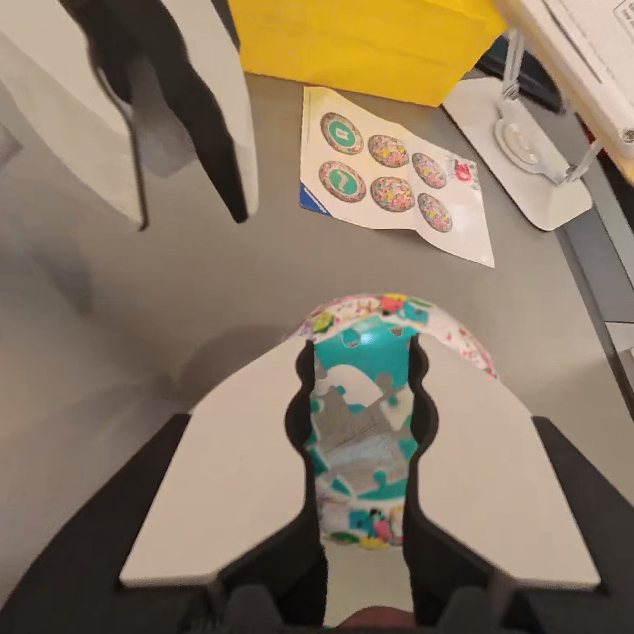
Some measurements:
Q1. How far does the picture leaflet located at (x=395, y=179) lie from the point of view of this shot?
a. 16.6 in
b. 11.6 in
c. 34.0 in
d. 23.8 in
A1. a

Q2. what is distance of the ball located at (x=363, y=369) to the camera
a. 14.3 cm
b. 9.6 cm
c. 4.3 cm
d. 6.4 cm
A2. a

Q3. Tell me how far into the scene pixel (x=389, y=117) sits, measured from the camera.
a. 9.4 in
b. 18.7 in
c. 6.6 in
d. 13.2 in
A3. b

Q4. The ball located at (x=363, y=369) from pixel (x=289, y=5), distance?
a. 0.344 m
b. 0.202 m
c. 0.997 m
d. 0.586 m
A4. a

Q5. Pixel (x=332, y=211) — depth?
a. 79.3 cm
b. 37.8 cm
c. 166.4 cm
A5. b

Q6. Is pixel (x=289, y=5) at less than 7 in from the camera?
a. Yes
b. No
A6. b

